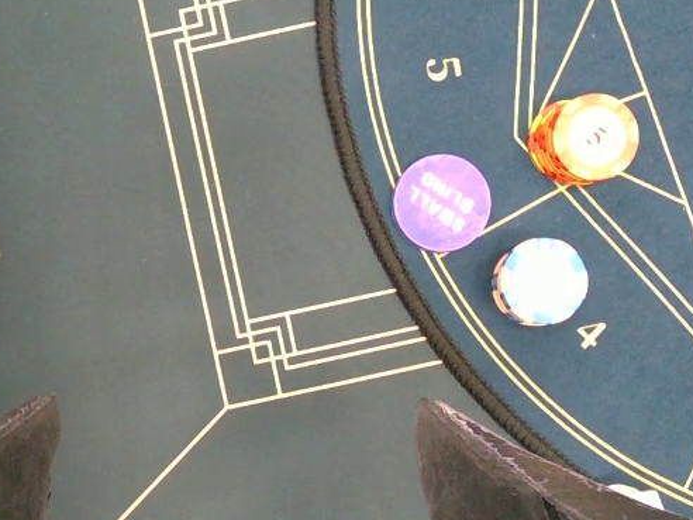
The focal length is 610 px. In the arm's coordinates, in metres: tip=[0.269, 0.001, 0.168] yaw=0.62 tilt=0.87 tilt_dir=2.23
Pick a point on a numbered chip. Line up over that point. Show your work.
Numbered chip: pixel (538, 276)
Spot straight below the gripper: (260, 369)
Offset right in the image ≈ 0.129 m
Offset up in the image ≈ 0.046 m
Image right, in the arm's axes = (cos(yaw), sin(yaw)) = (cos(0.62), sin(0.62)) = (0.814, 0.581)
Image up, in the arm's axes = (-sin(yaw), cos(yaw)) = (-0.581, 0.814)
Move = offset right × image right + offset up × image up = 0.129 × (0.814, 0.581) + 0.046 × (-0.581, 0.814) = (0.078, 0.112) m
Target = tip + move = (0.269, 0.001) + (0.078, 0.112) = (0.347, 0.113) m
Length of the move = √(0.078² + 0.112²) = 0.136 m
Lined up to begin with (within 0.02 m)? 0.136 ≥ 0.02, so no
